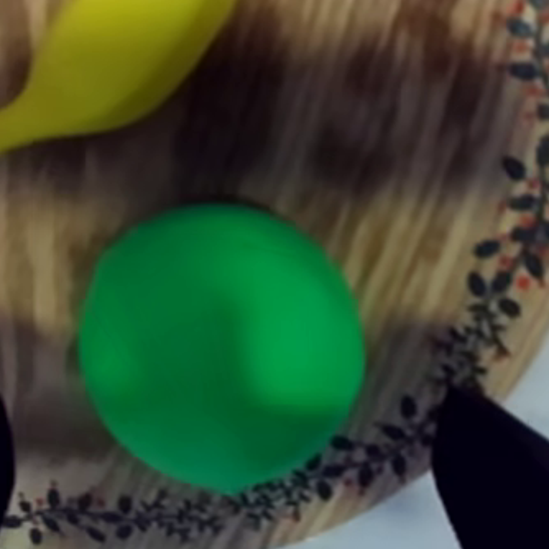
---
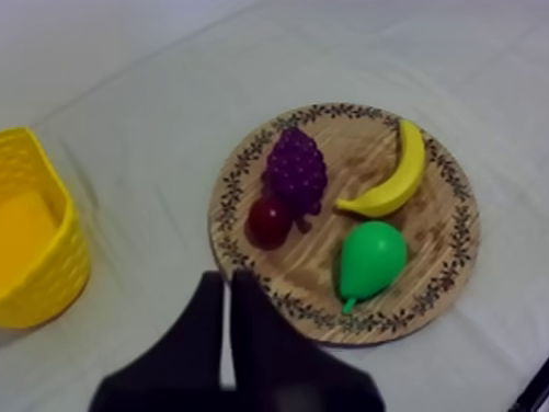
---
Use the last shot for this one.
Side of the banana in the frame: right.
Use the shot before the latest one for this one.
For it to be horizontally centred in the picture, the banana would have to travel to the right.
